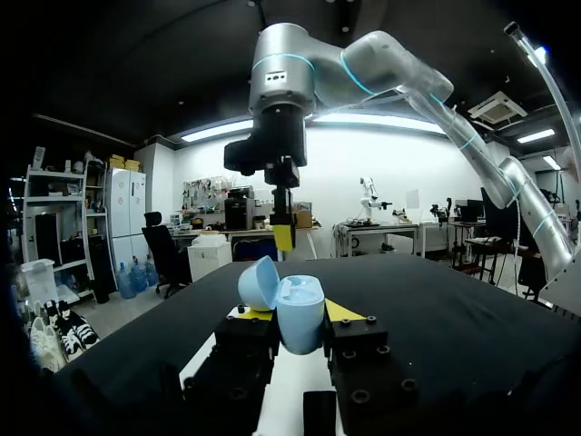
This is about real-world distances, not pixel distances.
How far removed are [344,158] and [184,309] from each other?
3127mm

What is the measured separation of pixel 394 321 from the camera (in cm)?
23.5

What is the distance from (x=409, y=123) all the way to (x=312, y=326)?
3.718 meters

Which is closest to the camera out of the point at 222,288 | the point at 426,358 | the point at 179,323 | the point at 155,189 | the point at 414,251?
the point at 426,358

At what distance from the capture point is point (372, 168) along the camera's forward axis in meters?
2.949

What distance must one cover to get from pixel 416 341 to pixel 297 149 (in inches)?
10.99

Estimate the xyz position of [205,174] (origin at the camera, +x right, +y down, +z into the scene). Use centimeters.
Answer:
(-185.2, -101.8, 317.7)

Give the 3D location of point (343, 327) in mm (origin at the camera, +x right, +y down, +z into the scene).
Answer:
(18, 44, 77)

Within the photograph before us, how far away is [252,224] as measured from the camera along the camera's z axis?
110.27 inches

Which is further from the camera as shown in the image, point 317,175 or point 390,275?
point 317,175

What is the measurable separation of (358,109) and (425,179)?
170.5cm

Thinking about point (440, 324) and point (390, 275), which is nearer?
point (440, 324)

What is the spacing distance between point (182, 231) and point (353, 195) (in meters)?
2.966

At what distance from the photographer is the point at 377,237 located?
3060mm

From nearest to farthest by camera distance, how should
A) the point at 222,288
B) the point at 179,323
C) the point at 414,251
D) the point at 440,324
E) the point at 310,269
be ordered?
the point at 440,324 < the point at 179,323 < the point at 222,288 < the point at 310,269 < the point at 414,251

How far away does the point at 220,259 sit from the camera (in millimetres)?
2030

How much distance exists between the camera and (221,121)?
268.1 centimetres

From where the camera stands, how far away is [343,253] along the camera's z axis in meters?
2.565

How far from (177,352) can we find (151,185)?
3.726m

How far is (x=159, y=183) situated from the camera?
2.825m

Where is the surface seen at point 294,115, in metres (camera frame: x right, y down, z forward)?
(-0.012, -0.142, 0.210)

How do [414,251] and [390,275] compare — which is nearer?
[390,275]

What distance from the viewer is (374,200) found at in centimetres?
255.4
